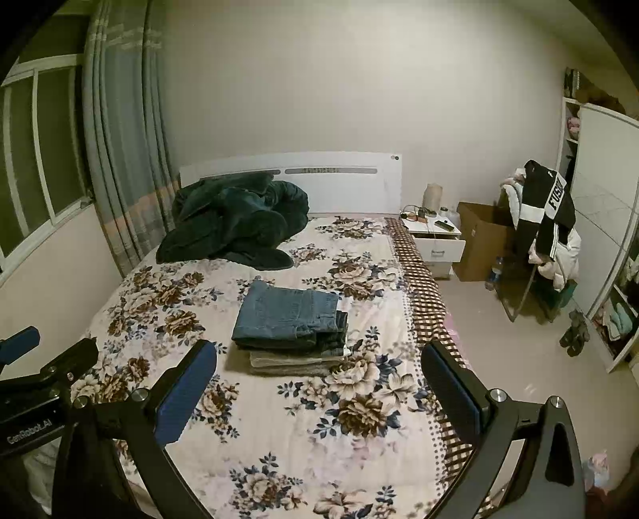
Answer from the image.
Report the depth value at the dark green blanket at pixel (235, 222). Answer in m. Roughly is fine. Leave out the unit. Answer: 1.2
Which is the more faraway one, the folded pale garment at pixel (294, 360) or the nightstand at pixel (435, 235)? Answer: nightstand
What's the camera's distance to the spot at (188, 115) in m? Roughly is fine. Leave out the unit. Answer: 1.5
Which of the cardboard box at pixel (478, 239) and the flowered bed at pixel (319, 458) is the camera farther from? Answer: cardboard box
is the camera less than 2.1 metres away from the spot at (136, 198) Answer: yes
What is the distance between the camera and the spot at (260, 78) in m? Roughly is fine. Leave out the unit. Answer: 1.4
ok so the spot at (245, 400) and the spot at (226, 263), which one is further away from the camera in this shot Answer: spot at (226, 263)
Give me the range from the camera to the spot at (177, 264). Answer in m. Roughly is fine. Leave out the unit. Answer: 1.3
